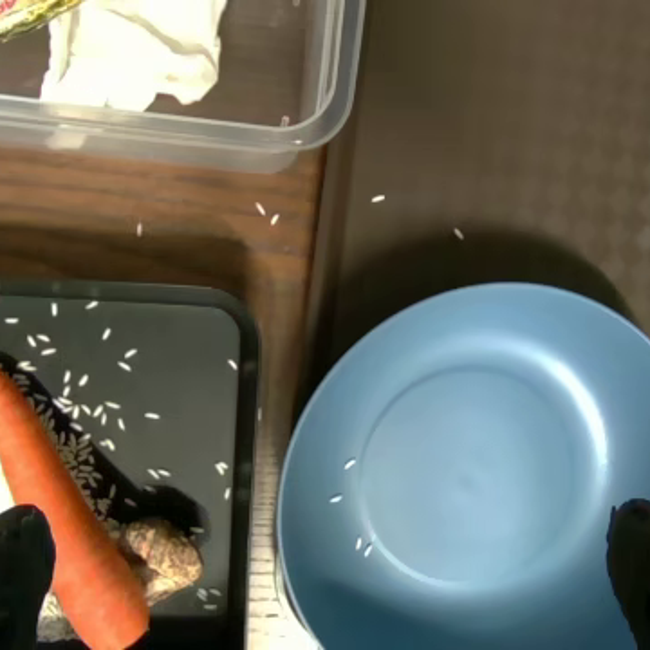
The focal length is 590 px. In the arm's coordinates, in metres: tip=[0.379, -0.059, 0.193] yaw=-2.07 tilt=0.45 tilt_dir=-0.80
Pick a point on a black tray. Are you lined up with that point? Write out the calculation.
Black tray: pixel (188, 325)
Going straight down, the gripper lands at: (270, 382)
Offset right in the image ≈ -0.040 m
Offset up in the image ≈ 0.028 m
Image right, in the arm's axes = (cos(yaw), sin(yaw)) = (cos(-2.07), sin(-2.07)) = (-0.479, -0.878)
Image up, in the arm's axes = (-sin(yaw), cos(yaw)) = (0.878, -0.479)
Move = offset right * image right + offset up * image up = -0.040 * (-0.479, -0.878) + 0.028 * (0.878, -0.479) = (0.044, 0.022) m
Goal = tip + move = (0.379, -0.059) + (0.044, 0.022) = (0.423, -0.037) m
Length of the move = sqrt(0.044^2 + 0.022^2) = 0.049 m
Lined up (within 0.02 m)? 0.049 >= 0.02, so no
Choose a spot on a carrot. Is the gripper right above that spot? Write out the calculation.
Carrot: pixel (100, 594)
Going straight down, the gripper lands at: (270, 382)
Offset right in the image ≈ -0.071 m
Offset up in the image ≈ -0.083 m
Image right, in the arm's axes = (cos(yaw), sin(yaw)) = (cos(-2.07), sin(-2.07)) = (-0.479, -0.878)
Image up, in the arm's axes = (-sin(yaw), cos(yaw)) = (0.878, -0.479)
Move = offset right * image right + offset up * image up = -0.071 * (-0.479, -0.878) + (-0.083) * (0.878, -0.479) = (-0.039, 0.102) m
Goal = tip + move = (0.379, -0.059) + (-0.039, 0.102) = (0.340, 0.043) m
Length of the move = sqrt((-0.039)^2 + 0.102^2) = 0.109 m
Lined up (within 0.02 m)? 0.109 >= 0.02, so no
